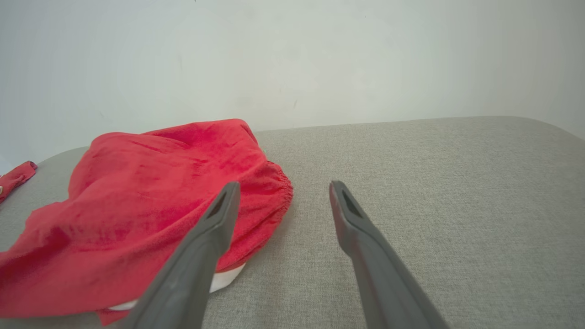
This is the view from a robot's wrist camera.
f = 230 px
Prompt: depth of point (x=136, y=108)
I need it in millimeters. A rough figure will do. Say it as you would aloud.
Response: Five hundred seventy-nine millimetres

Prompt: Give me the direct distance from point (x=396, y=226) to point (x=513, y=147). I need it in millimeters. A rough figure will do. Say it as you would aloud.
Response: Two hundred eleven millimetres

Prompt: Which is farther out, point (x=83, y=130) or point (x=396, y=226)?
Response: Point (x=83, y=130)

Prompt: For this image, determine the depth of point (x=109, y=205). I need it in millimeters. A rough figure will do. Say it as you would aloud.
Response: One hundred fifty millimetres

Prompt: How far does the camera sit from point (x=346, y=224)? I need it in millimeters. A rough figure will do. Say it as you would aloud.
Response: Eighty-four millimetres

